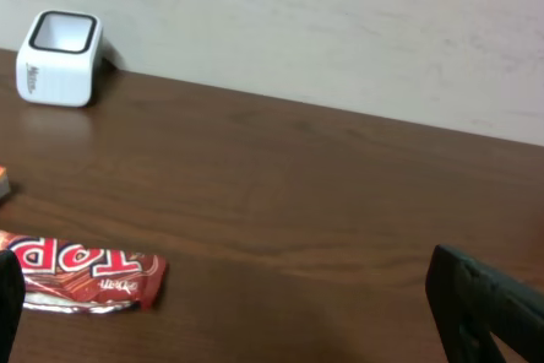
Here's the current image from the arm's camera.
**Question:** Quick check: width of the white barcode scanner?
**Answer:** 9.0 centimeters

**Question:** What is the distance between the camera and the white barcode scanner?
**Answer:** 45.8 centimeters

